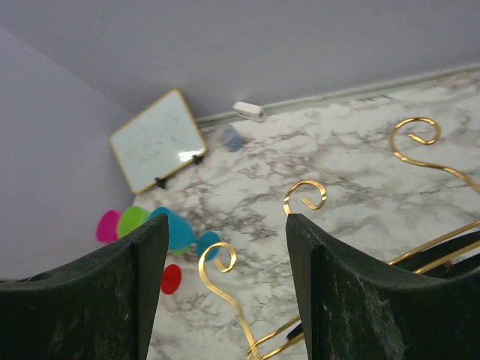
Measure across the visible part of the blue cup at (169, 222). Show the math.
Actual size ≈ 10.0 cm
Opposite edges: (160, 207), (185, 247)
Size in the image = √((185 − 160)² + (247 − 207)²) = 47 px
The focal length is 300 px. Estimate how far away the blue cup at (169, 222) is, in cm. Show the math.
Depth = focal length × actual size ÷ size in the image = 300 × 10.0 ÷ 47 = 63.8 cm
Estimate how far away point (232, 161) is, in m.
0.801
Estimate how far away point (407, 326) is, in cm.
5.1
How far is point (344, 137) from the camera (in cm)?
64.4
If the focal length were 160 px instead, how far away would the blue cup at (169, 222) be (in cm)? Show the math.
Depth = focal length × actual size ÷ size in the image = 160 × 10.0 ÷ 47 = 34.0 cm
